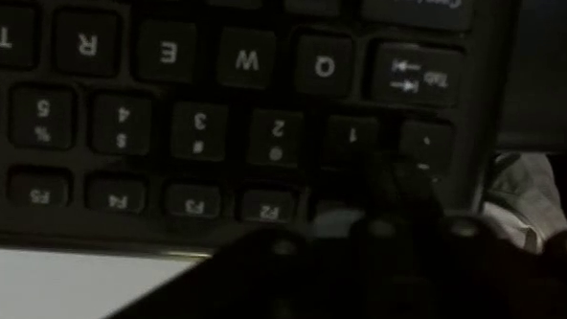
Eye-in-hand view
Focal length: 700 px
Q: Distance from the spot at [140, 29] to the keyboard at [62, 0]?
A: 1.9 centimeters.
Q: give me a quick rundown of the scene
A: A black keyboard with light lettering fills most of the view and appears upside down. The dark gripper reaches in from the bottom and covers some of the keys. The image is dim, with a pale surface at the lower left and a greyish object at the right edge.
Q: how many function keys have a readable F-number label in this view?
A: Four
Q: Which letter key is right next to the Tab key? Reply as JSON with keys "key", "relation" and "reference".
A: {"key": "Q", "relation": "next to", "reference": "Tab key"}
